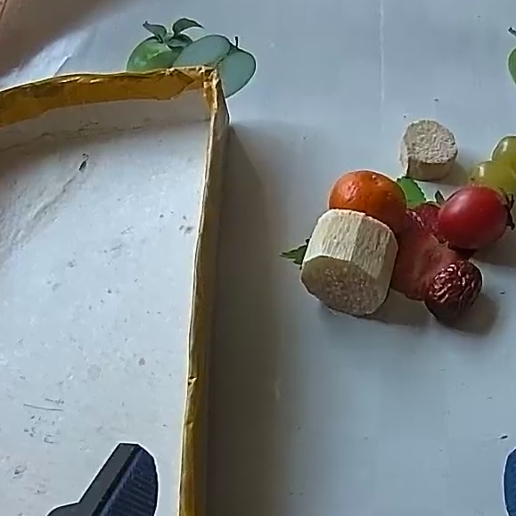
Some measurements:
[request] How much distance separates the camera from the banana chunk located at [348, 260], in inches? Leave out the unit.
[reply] 8.6
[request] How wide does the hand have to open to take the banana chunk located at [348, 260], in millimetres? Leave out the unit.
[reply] 36
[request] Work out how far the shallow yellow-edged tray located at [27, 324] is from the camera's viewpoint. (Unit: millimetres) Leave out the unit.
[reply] 244
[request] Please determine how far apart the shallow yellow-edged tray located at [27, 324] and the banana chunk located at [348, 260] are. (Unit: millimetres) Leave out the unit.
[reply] 162
